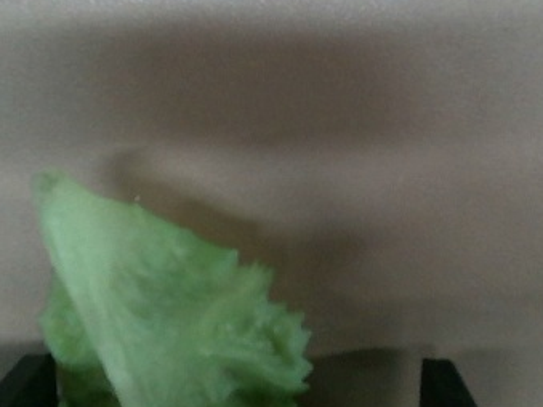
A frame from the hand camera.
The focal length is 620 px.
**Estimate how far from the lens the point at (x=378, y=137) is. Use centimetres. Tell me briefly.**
The point at (x=378, y=137) is at a depth of 13.7 centimetres.

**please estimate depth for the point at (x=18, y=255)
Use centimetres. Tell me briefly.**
Measured from the camera, the point at (x=18, y=255) is 14.7 centimetres away.

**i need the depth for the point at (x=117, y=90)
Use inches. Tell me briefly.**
The camera is separated from the point at (x=117, y=90) by 5.3 inches.

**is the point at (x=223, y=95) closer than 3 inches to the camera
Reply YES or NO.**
NO.

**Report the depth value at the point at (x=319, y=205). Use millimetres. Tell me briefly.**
Along the camera's viewing axis, the point at (x=319, y=205) is 143 millimetres out.

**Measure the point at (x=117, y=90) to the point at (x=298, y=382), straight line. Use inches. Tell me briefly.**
Straight-line distance, the point at (x=117, y=90) to the point at (x=298, y=382): 3.0 inches.

